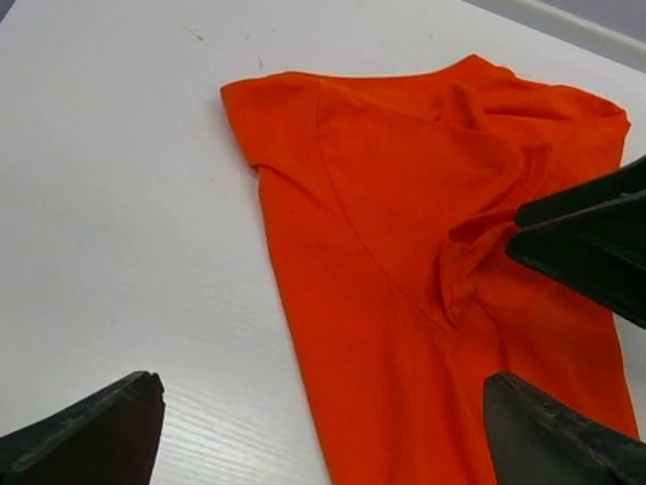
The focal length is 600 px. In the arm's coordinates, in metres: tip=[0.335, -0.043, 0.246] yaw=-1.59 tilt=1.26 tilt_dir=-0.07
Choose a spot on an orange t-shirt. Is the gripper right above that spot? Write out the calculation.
Orange t-shirt: pixel (396, 177)
Where the gripper would land: (270, 481)
Offset right in the image ≈ 0.080 m
Offset up in the image ≈ 0.213 m
Image right, in the arm's axes = (cos(yaw), sin(yaw)) = (cos(-1.59), sin(-1.59)) = (-0.019, -1.000)
Image up, in the arm's axes = (-sin(yaw), cos(yaw)) = (1.000, -0.019)
Move = offset right · image right + offset up · image up = 0.080 · (-0.019, -1.000) + 0.213 · (1.000, -0.019) = (0.211, -0.084) m
Goal = tip + move = (0.335, -0.043) + (0.211, -0.084) = (0.546, -0.127) m
Distance to move = √(0.211² + (-0.084)²) = 0.227 m
Lined up (within 0.02 m)? 0.227 ≥ 0.02, so no
